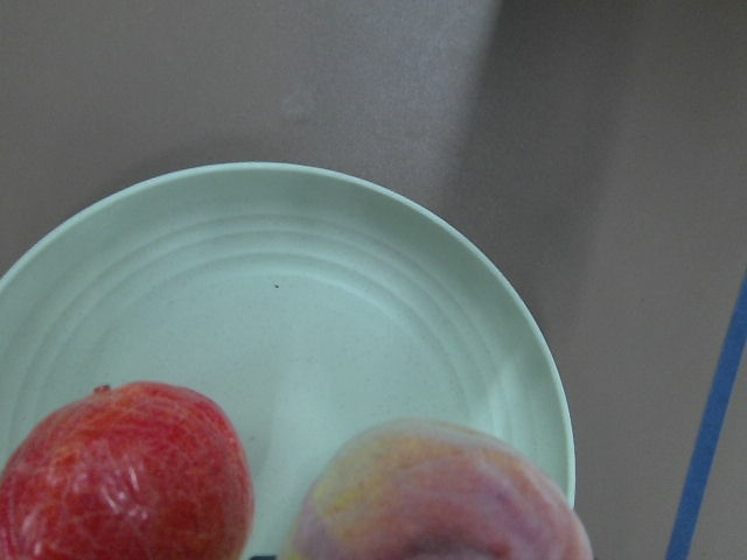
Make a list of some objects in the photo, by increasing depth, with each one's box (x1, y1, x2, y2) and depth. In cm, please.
- red plastic fruit: [0, 382, 254, 560], 15.1 cm
- light green plate: [0, 163, 574, 554], 21.9 cm

